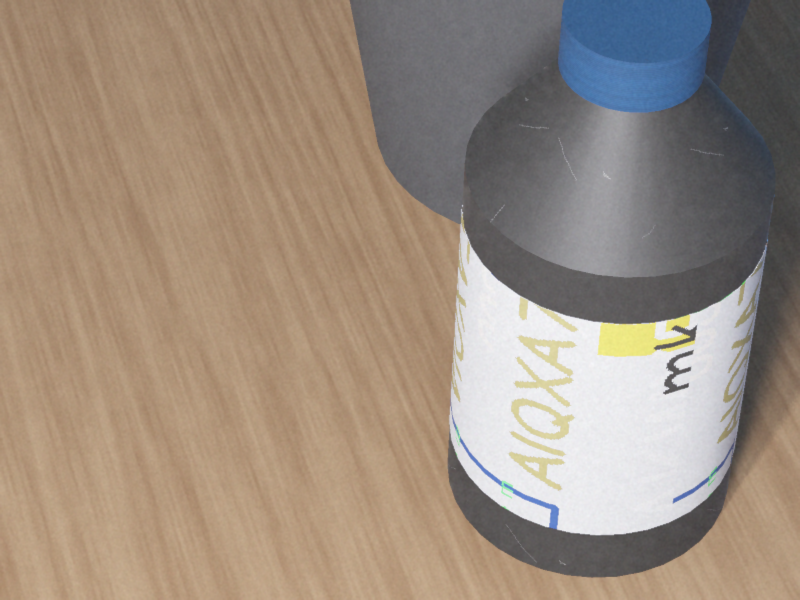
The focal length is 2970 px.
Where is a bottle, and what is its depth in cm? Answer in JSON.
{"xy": [607, 296], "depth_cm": 60.5}
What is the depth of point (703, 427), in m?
0.644
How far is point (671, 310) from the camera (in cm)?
61.0
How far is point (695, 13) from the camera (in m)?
0.595
